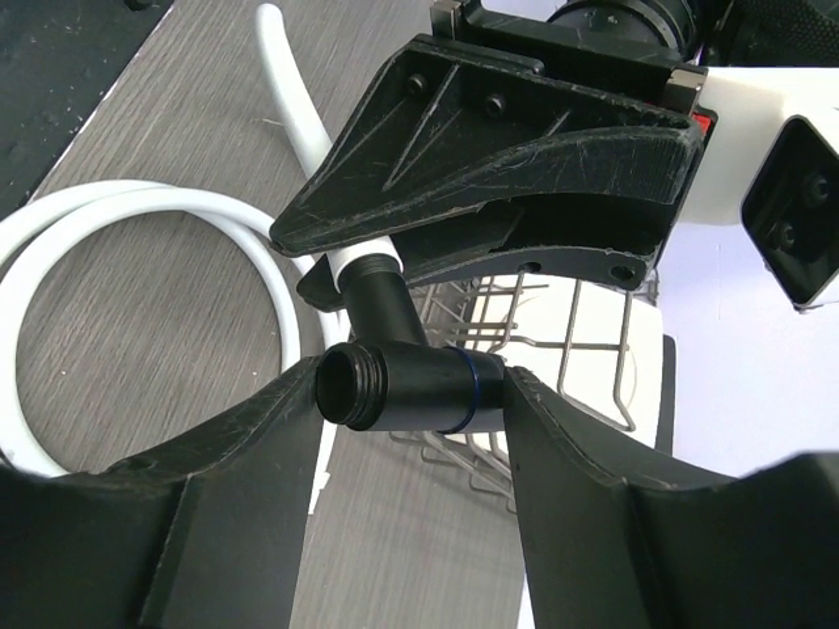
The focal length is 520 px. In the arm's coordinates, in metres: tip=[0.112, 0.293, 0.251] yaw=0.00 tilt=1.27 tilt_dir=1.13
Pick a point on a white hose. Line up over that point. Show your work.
White hose: at (68, 215)
Where the gripper would land: (411, 375)
Gap right in the image ~ -0.021 m
Gap up in the image ~ 0.088 m
Image right, in the arm's axes = (cos(yaw), sin(yaw)) = (cos(0.00), sin(0.00)) = (1.000, 0.000)
Image up, in the arm's axes = (-sin(yaw), cos(yaw)) = (0.000, 1.000)
Move = gap right * image right + gap up * image up = -0.021 * (1.000, 0.000) + 0.088 * (0.000, 1.000) = (-0.021, 0.088) m
Goal = tip + move = (0.112, 0.293) + (-0.021, 0.088) = (0.091, 0.381) m
Distance to move = sqrt((-0.021)**2 + 0.088**2) = 0.090 m
Lined up already (within 0.02 m)? 0.090 >= 0.02, so no
